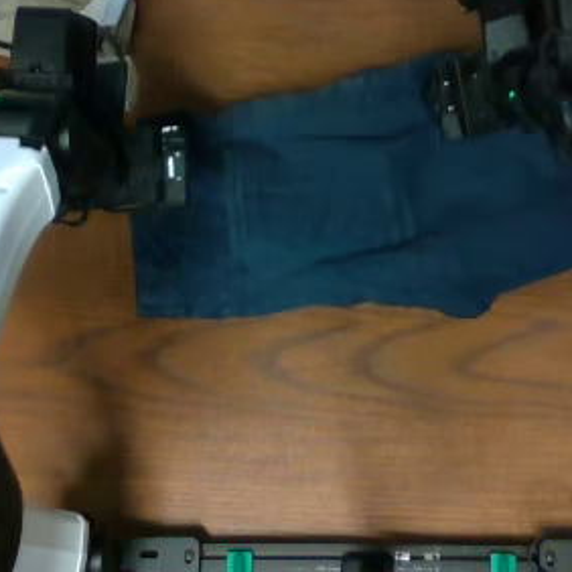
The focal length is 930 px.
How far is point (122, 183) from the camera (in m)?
0.740
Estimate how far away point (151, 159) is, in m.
0.744
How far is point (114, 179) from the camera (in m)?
0.723
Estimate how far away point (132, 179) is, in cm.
74.5
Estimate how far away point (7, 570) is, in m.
0.473
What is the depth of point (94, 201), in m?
0.744
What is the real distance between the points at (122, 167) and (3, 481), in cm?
31.6
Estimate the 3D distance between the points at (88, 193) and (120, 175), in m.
0.033
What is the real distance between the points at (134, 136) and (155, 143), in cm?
1.8
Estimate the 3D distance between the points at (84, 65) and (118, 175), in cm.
9.9
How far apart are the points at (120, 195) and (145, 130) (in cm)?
5.6
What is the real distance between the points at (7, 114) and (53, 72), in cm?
7.5
